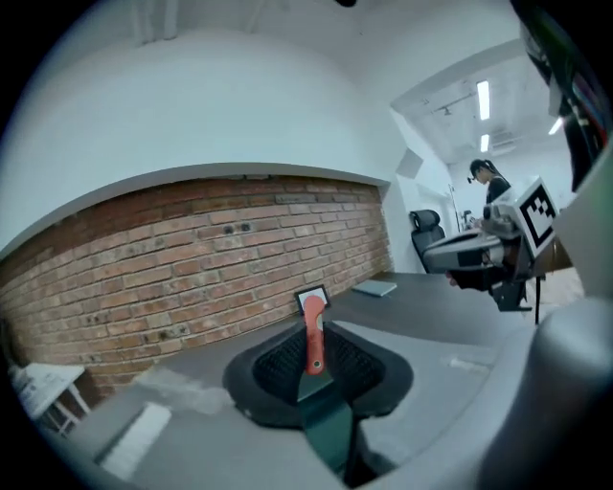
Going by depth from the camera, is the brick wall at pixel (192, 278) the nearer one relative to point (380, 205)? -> Yes.
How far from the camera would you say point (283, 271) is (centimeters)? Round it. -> 65
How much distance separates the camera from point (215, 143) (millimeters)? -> 407
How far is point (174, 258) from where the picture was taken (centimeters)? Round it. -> 43
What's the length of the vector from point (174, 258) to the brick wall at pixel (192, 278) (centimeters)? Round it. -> 11
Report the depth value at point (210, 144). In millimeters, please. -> 398
